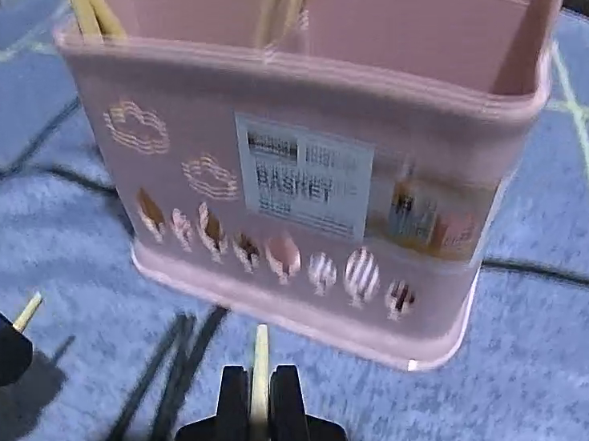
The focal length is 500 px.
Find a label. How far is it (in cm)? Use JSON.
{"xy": [305, 186], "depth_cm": 13.6}
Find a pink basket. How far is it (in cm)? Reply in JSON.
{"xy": [313, 138], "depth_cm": 12.1}
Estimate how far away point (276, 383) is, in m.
0.111
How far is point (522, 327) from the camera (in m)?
0.174
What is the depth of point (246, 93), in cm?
11.9
